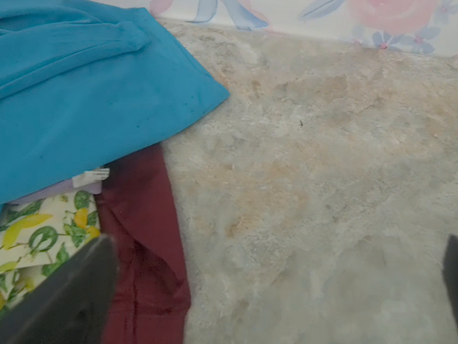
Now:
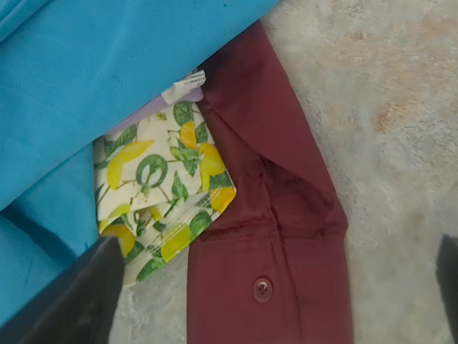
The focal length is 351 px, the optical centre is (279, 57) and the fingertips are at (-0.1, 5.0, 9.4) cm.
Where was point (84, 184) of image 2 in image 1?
out of view
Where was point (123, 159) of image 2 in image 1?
[22, 226]
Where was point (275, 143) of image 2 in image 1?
[150, 233]
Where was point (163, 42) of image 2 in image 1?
[86, 140]
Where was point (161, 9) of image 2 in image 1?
[91, 118]
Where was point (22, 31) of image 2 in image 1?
out of view
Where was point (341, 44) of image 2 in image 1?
[216, 171]
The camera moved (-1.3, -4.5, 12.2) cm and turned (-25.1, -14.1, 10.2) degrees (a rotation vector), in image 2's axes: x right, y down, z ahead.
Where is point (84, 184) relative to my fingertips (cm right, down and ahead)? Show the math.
In image 1: out of view, so can't triangulate
Depth ≈ 20.3 cm
Right of the camera ≈ -11.3 cm
Down from the camera ≈ 6.9 cm
Offset = (right, down, depth) − fingertips = (-11.3, 6.9, 20.3) − (-0.1, 5.0, 9.4) = (-11.2, 1.9, 10.9) cm
Between the fingers? no
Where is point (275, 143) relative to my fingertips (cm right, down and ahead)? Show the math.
In image 1: (150, 233)
Lens distortion: small, but non-square pixels can throw off triangulation
Depth ≈ 22.7 cm
Right of the camera ≈ -0.2 cm
Down from the camera ≈ 5.2 cm
Offset = (right, down, depth) − fingertips = (-0.2, 5.2, 22.7) − (-0.1, 5.0, 9.4) = (-0.1, 0.2, 13.3) cm
Between the fingers? no
